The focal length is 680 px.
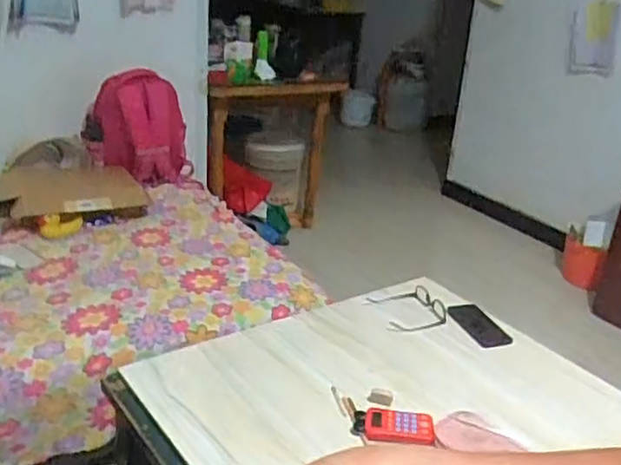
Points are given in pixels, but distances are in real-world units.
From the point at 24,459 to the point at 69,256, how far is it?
66.2 centimetres

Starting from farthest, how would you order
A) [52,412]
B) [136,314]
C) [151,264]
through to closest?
[151,264]
[136,314]
[52,412]

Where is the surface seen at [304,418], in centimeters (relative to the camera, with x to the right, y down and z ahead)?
(-1.1, 33.4, 122.3)

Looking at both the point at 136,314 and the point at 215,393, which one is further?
the point at 136,314

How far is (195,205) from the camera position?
101.07 inches

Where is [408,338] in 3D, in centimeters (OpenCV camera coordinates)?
(21.6, 23.4, 149.1)

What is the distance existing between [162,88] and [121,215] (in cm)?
53.8

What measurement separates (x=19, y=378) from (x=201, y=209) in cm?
109.8

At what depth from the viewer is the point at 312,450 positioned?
46.22 inches

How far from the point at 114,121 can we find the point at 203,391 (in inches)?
61.31

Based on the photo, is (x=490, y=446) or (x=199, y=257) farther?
(x=199, y=257)

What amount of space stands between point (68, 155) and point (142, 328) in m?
1.078

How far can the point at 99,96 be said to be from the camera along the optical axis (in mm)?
2501

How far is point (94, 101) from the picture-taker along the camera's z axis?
2501mm

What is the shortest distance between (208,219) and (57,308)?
737 mm

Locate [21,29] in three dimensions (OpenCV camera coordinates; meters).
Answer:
(-0.971, -0.685, 2.341)

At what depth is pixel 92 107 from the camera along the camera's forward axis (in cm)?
250.8

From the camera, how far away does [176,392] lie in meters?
1.233

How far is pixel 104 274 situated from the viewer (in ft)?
6.607

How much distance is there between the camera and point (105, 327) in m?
1.729

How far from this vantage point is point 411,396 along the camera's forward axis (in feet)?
4.182

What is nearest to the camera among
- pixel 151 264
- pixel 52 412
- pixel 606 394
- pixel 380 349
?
pixel 606 394

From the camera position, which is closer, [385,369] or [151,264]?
[385,369]
